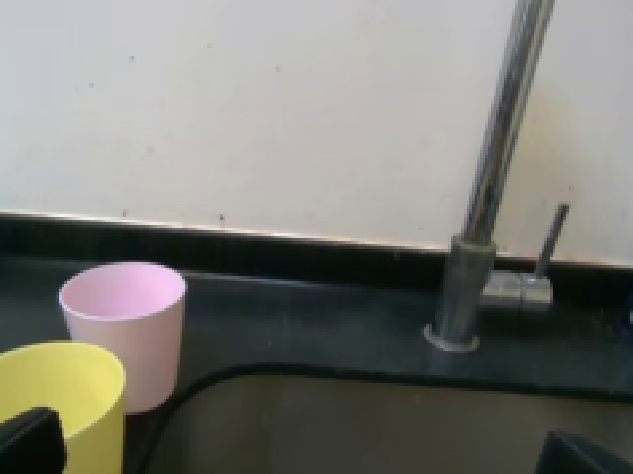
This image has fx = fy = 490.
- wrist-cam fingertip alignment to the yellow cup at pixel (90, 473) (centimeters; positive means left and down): (+9.8, +11.2)
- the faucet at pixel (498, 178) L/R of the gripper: right
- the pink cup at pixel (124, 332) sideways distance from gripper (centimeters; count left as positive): +10.6
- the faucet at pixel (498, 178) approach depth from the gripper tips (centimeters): 29.7
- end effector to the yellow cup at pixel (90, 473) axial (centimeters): 7.8
